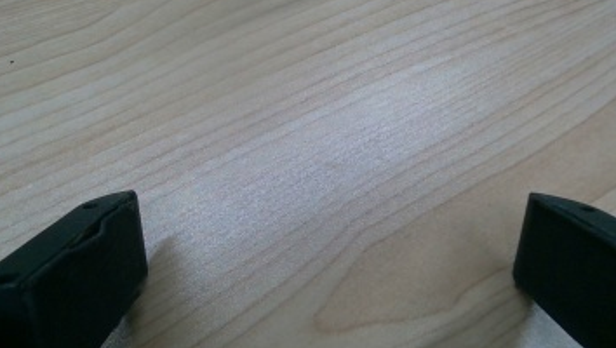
Estimate the camera's range to the spot at (0, 174). I need it in mm. No need to be exact. Answer: about 105 millimetres
please estimate depth for the spot at (223, 13)
I need it in mm. No need to be exact. Answer: about 138 millimetres
Which is further off, the spot at (37, 0) or the spot at (305, 235)? Answer: the spot at (37, 0)
What's the camera depth reading for the spot at (192, 131)? I need it in mm. No need to be exact. Answer: about 114 millimetres
Depth of the spot at (39, 56) from the viewer? I need it in mm. No need to be exact. Answer: about 126 millimetres
For this image, determine the depth of the spot at (162, 60). I need it in mm. No need to be exact. Answer: about 127 millimetres
